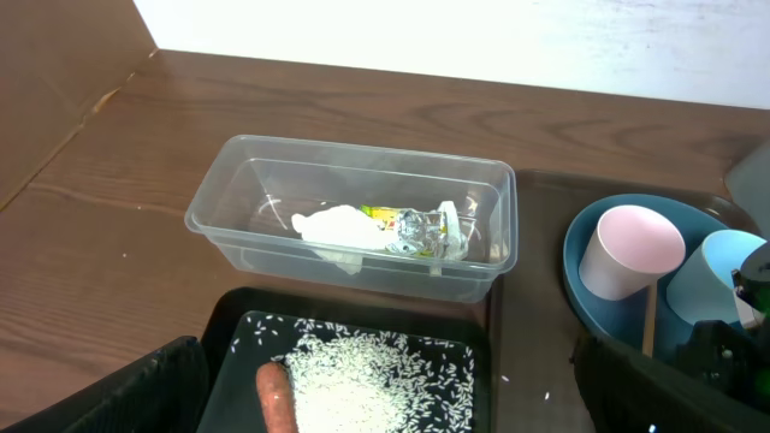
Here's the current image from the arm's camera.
[request] what sideways move puts the gripper in line with the brown serving tray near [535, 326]?
1) left: 153 mm 2) right: 153 mm
[reply] 2
[request] Test item: indicate whether the pink cup is located left or right of the gripper.
1) right 2) left
[reply] 1
[request] Along the line the hand is pointing, how far ahead of the fingertips does the pink cup lie?
1) 525 mm 2) 242 mm 3) 356 mm 4) 164 mm
[reply] 2
